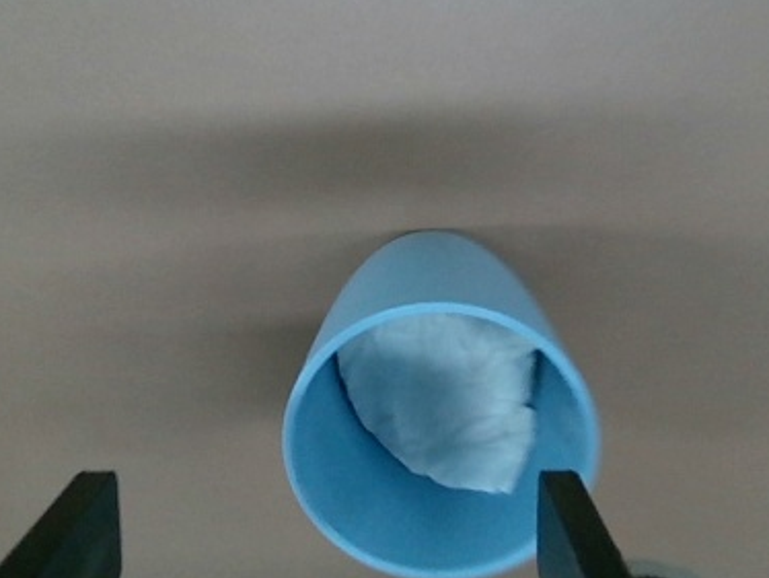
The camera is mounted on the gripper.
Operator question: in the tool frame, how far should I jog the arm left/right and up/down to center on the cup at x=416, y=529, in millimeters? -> Move the gripper 21 mm to the right and 37 mm down.
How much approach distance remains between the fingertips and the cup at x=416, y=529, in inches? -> Approx. 2.2 in.
